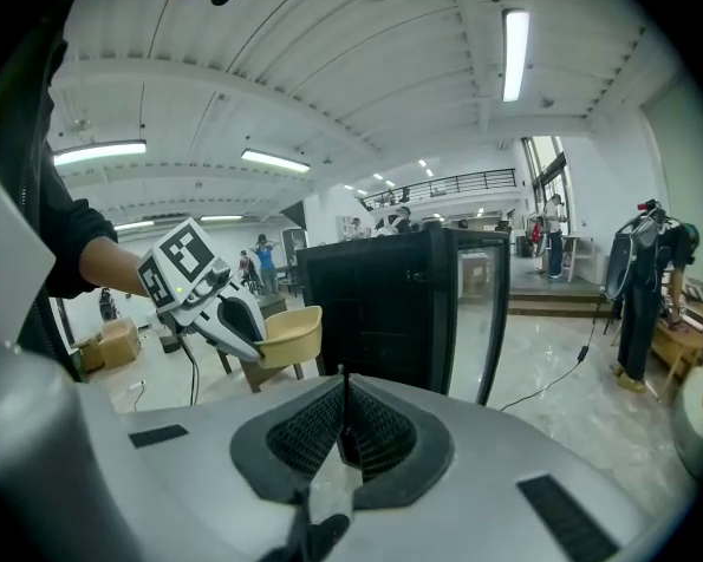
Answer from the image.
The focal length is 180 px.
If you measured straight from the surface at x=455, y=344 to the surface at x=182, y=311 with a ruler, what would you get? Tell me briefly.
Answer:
Best guess: 0.45 meters.
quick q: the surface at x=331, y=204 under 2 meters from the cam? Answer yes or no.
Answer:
no
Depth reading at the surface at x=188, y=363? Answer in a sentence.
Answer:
It's roughly 1.73 meters from the lens.
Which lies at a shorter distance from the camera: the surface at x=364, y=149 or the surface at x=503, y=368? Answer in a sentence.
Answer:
The closer one is the surface at x=503, y=368.
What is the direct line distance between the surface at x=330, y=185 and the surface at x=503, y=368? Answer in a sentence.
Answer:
It's about 4.50 meters.
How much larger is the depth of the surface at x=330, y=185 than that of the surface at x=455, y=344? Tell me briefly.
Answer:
About 3.65 meters further away.
